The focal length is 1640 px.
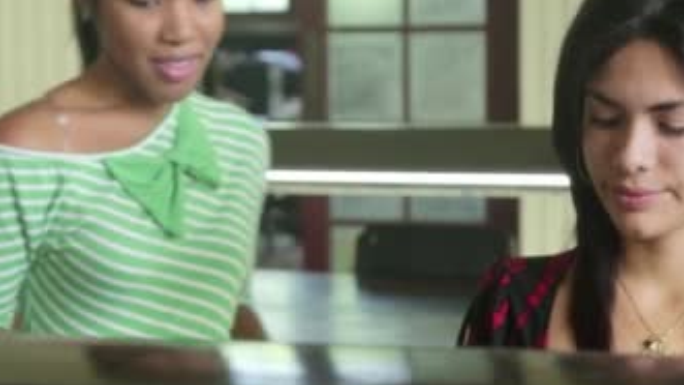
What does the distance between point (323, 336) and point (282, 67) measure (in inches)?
135

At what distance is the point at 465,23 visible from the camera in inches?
196

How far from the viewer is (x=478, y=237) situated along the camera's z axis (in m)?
2.41

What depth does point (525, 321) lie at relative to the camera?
1.02 m

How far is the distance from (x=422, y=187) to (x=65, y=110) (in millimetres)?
589

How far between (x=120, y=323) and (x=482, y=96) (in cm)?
397

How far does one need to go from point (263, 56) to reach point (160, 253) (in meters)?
4.14

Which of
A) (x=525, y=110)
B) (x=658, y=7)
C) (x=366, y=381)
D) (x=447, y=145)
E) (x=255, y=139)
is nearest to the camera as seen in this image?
(x=366, y=381)

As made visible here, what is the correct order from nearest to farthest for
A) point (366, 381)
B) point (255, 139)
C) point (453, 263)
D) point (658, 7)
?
point (366, 381) → point (658, 7) → point (255, 139) → point (453, 263)

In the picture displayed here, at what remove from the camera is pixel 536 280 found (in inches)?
40.6

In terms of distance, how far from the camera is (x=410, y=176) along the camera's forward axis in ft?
5.31

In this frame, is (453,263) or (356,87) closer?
(453,263)

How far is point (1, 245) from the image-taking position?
1.06 meters

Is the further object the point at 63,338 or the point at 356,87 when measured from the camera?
the point at 356,87

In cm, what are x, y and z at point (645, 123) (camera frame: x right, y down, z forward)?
(17, -4, 93)

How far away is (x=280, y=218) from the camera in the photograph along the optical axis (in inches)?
214

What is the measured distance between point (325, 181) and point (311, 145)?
0.06 metres

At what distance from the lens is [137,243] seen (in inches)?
42.4

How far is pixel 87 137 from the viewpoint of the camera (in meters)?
1.09

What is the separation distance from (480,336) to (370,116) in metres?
4.09

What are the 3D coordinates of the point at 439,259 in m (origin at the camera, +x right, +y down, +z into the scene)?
(0.15, 0.10, 2.46)

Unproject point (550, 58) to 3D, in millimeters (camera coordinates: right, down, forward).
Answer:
(591, -378, 4625)

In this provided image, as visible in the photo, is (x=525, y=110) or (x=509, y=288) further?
(x=525, y=110)
